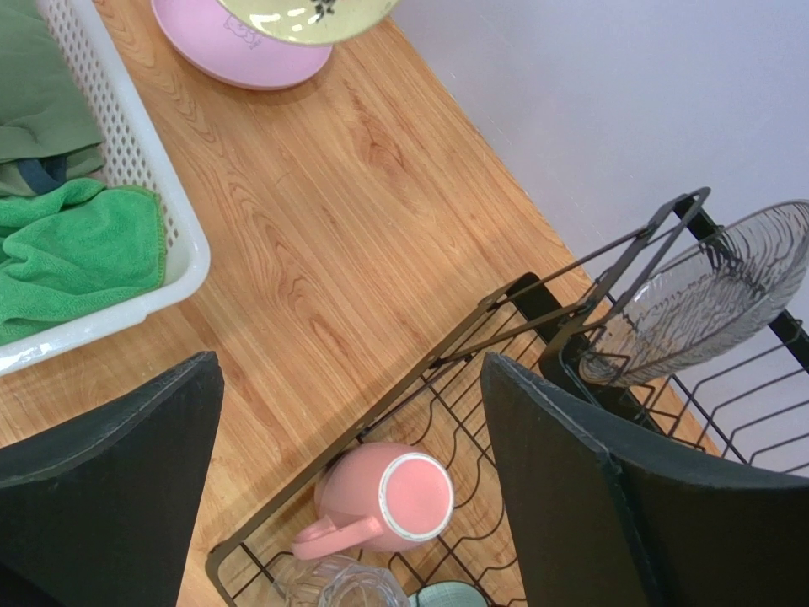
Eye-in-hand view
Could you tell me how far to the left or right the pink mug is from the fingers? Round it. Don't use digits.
Right by two centimetres
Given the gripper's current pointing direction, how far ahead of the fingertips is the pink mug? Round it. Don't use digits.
Five centimetres
